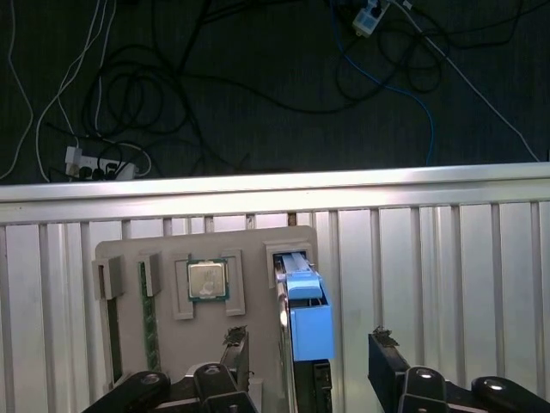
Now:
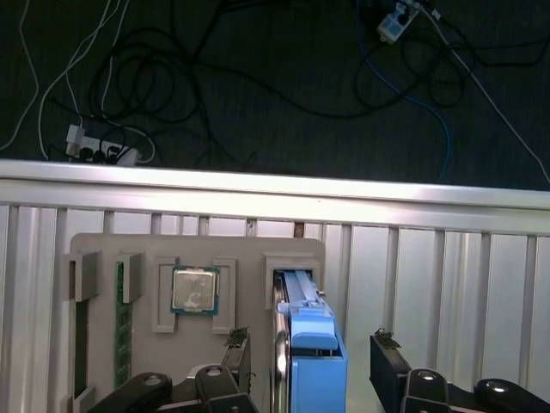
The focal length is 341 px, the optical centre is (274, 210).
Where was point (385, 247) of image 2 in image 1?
[368, 226]
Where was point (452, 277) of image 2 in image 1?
[429, 246]
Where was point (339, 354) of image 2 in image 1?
[326, 302]
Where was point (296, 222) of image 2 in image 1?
[288, 213]
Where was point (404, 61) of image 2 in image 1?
[381, 52]
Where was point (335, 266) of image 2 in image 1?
[327, 248]
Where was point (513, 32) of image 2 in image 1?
[482, 14]
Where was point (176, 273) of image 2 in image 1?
[190, 266]
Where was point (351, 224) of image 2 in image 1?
[337, 210]
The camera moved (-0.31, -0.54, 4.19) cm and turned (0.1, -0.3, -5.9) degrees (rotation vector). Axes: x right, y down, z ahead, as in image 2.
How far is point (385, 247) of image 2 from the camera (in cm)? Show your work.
Match in image 1: (368, 226)
Lens distortion: small
With the camera's turn undone = (368, 226) rotated by (-0.1, 0.3, 5.9) degrees = (368, 236)
Disparity in x = 368 − 385 = -17 px
Pixels from centre = 368 − 274 = 94 px
Depth = (focal length × move right − pixels from centre × move ahead) ÷ disparity = (341 × (-0.31) − 94 × 4.19) ÷ (-17) = (-105.71 − 393.86) ÷ (-17) = -499.57 ÷ (-17) = 29.4 cm
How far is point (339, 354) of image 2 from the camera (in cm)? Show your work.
Match in image 1: (326, 302)
Lens distortion: small
With the camera's turn undone = (326, 302) rotated by (-0.1, 0.3, 5.9) degrees = (318, 308)
Disparity in y = 308 − 354 = -46 px
Pixels from centre = 308 − 210 = 98 px
Depth = (focal length × move down − pixels from centre × move ahead) ÷ disparity = (341 × (-0.54) − 98 × 4.19) ÷ (-46) = (-184.14 − 410.62) ÷ (-46) = -594.76 ÷ (-46) = 12.9 cm
